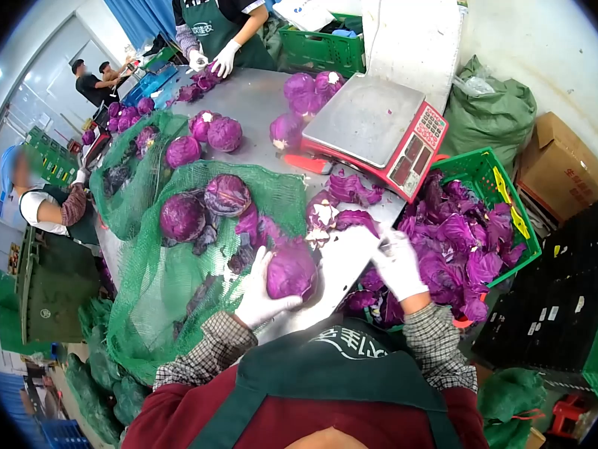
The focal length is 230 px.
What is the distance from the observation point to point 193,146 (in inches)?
26.20

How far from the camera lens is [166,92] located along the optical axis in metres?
1.082

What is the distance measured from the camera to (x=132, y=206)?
1.990 feet

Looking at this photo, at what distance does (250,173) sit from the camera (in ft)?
2.033

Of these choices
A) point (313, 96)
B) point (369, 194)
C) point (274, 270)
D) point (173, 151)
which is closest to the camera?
point (274, 270)

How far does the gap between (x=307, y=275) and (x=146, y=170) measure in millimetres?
632

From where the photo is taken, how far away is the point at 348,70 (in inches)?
44.47

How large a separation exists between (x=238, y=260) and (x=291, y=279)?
20.6 centimetres

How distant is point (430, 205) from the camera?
0.558 m

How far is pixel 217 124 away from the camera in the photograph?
617mm

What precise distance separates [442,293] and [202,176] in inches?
27.36

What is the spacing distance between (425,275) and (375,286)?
123 millimetres

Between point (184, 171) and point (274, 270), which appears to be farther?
point (184, 171)

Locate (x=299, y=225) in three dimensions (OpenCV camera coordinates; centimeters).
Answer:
(0.1, 0.3, 53.5)

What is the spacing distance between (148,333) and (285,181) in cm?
56.5

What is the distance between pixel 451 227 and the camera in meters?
0.495

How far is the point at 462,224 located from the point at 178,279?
803 mm

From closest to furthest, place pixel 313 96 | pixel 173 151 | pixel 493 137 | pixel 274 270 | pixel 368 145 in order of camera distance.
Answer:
pixel 274 270
pixel 368 145
pixel 313 96
pixel 173 151
pixel 493 137

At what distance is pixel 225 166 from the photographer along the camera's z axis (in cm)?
62.7

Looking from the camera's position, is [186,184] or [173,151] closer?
[186,184]

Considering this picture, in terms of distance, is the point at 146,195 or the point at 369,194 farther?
the point at 146,195

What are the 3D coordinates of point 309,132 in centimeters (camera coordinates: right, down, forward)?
(2.6, -22.3, 52.7)

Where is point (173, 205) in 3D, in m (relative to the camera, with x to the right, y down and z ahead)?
(-0.322, -0.048, 0.522)
